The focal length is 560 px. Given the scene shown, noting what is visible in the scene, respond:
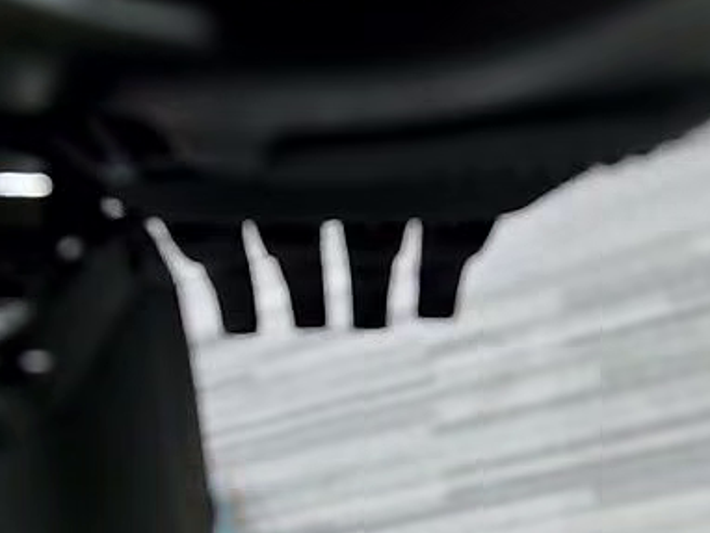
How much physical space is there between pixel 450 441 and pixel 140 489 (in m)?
0.58

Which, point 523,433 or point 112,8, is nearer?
point 112,8

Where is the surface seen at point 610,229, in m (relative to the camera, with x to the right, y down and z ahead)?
(0.306, -0.043, 0.676)

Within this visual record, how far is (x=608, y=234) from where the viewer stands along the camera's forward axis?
67.3 centimetres

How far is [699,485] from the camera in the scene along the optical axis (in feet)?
1.73

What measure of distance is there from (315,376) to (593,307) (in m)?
0.34

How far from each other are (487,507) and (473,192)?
0.57m

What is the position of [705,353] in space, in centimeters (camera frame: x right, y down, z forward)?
(37.0, 9.3, 58.0)

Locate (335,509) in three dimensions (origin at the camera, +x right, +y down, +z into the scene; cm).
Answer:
(-2.3, 27.7, 60.9)

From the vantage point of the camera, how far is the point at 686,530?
512 millimetres

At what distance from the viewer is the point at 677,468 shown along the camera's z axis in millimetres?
537

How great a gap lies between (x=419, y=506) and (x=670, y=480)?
255 mm

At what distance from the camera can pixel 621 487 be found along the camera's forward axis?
54.3 cm

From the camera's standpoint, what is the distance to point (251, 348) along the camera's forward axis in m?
0.75

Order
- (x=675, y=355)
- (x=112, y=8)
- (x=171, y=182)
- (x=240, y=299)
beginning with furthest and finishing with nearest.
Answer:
(x=675, y=355)
(x=240, y=299)
(x=171, y=182)
(x=112, y=8)

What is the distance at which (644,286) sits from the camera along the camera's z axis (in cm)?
63.1

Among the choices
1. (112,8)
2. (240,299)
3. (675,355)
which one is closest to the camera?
(112,8)

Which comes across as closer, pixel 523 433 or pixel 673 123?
pixel 673 123

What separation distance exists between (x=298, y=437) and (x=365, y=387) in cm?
10.2

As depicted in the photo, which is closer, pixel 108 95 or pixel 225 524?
pixel 108 95

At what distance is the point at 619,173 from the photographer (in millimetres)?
709

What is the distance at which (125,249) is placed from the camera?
0.07 meters

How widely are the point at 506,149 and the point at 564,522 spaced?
58.5 centimetres
